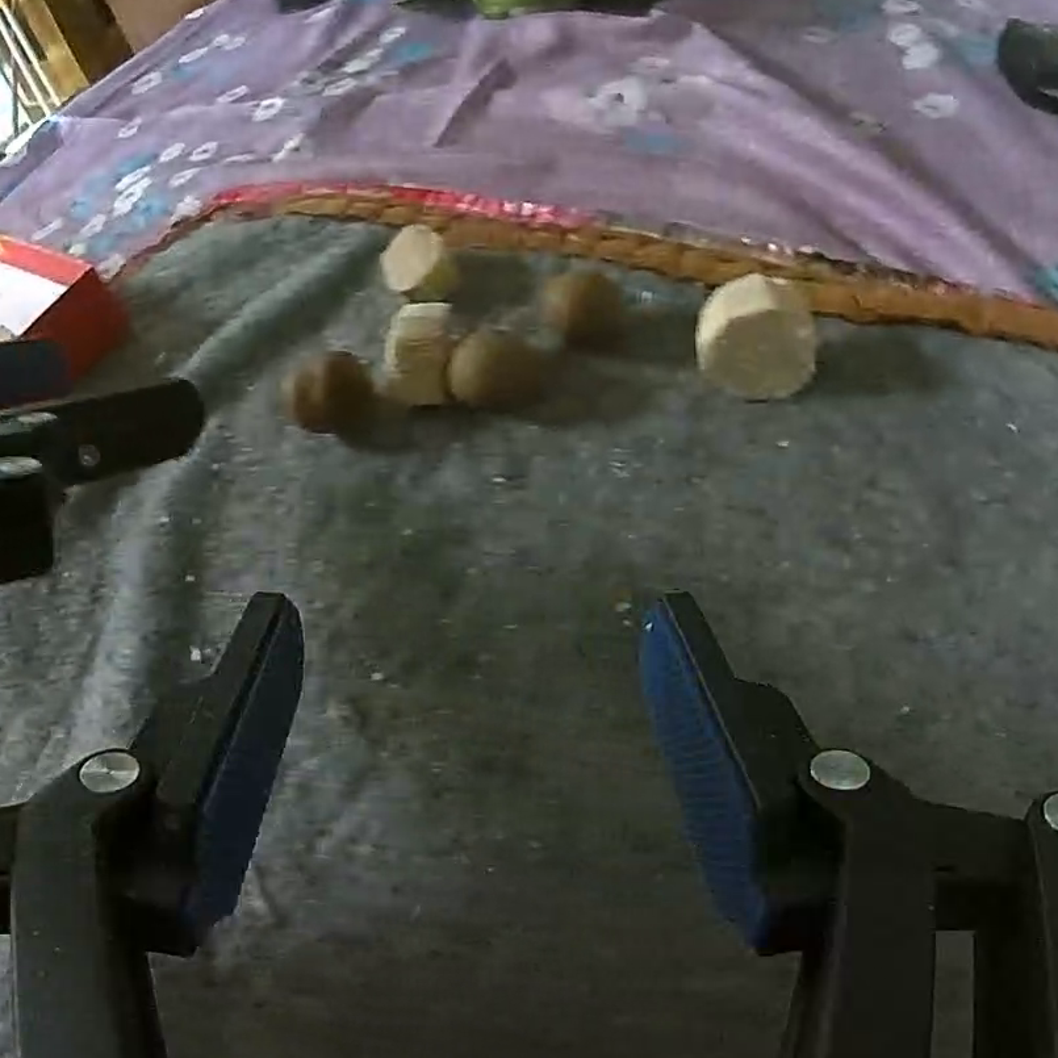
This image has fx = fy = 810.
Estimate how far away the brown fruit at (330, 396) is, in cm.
23.0
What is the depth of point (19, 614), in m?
0.216
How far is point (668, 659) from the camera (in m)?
0.100
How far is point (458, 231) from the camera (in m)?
0.273
